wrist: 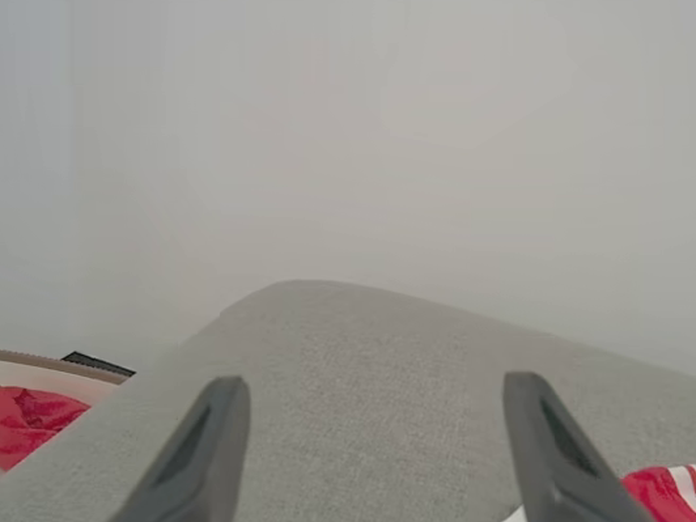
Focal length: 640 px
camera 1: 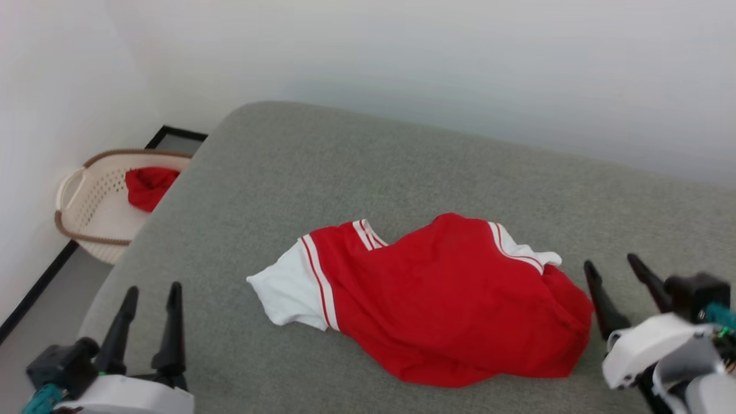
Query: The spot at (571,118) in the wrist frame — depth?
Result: 60.7 cm.
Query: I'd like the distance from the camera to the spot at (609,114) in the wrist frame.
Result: 59.5 cm.
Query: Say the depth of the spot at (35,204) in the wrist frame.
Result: 80.8 cm.
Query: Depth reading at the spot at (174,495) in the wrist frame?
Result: 7.4 cm.
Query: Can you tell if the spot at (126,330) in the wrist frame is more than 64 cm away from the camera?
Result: Yep.
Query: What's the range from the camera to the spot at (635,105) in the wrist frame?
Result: 58.5 cm.
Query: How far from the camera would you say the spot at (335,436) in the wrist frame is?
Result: 35.5 cm.
